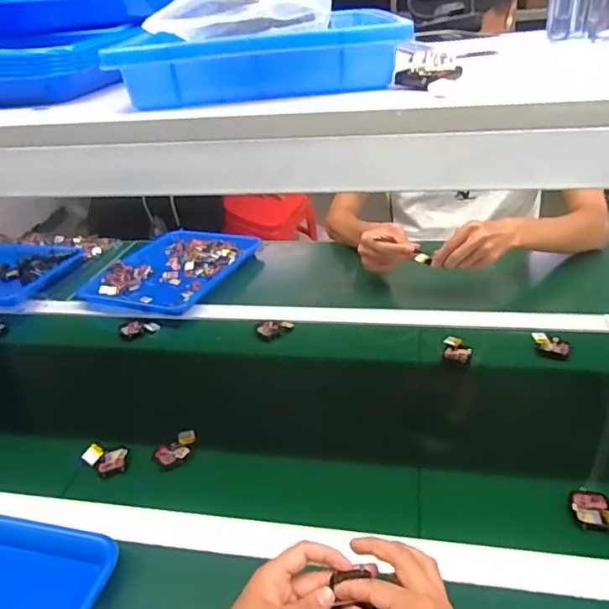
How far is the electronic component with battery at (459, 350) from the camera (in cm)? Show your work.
Edge pixels: (443, 350), (472, 350)
Physical span ≈ 4.3 cm
Span in the image = 472 − 443 = 29 px
Focal length ≈ 550 px
Distance from the camera = focal length × physical span ÷ span in the image = 550 × 4.3 ÷ 29 = 81.6 cm
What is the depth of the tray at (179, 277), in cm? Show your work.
Edge pixels: (75, 297), (261, 243)
Physical span ≈ 39.9 cm
Span in the image = √((261 − 75)² + (297 − 243)²) = 194 px
Distance from the camera = focal length × physical span ÷ span in the image = 550 × 39.9 ÷ 194 = 113.1 cm
